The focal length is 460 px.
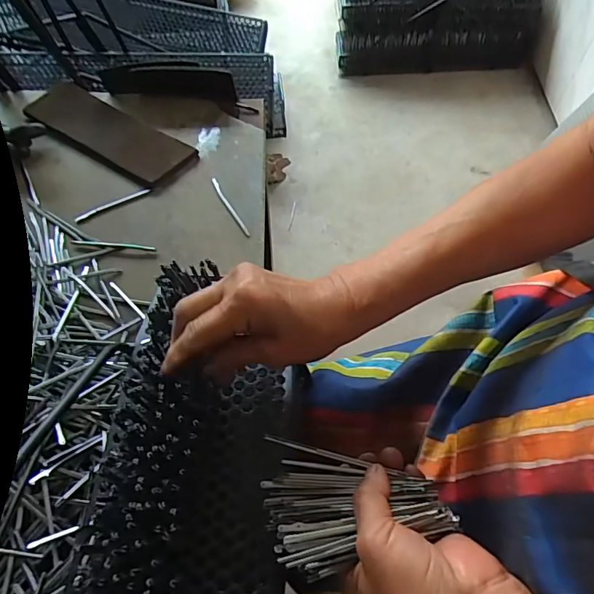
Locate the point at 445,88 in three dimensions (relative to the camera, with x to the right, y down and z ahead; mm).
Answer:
(477, -671, 1493)

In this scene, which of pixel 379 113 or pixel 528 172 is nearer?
pixel 528 172

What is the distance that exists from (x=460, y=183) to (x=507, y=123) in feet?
0.990

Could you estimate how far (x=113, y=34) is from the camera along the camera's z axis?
2.769ft

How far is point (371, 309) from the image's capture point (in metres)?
0.319

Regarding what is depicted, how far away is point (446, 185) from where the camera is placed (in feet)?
4.151

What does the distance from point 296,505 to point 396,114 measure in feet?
4.445

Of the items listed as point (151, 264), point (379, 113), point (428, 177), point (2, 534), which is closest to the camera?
point (2, 534)

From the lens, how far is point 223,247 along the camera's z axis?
1.819 feet

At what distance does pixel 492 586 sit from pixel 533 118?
145.9 cm

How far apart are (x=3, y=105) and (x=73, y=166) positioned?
0.573ft

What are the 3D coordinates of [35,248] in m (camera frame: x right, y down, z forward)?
(-0.316, -0.058, 0.560)

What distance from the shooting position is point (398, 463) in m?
0.320

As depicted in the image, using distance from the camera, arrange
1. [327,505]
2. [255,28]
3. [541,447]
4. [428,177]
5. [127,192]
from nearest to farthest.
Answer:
1. [541,447]
2. [327,505]
3. [127,192]
4. [255,28]
5. [428,177]

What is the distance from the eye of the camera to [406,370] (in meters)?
0.425

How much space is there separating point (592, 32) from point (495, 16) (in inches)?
12.35

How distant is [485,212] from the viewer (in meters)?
0.326

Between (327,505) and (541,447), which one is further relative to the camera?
(327,505)

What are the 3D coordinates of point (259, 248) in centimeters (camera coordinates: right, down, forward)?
(-4.5, -5.8, 55.4)

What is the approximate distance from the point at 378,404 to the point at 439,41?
4.488ft

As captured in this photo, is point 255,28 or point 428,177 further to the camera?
point 428,177

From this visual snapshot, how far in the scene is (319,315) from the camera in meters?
0.308

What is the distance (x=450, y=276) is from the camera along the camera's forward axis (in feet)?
1.084
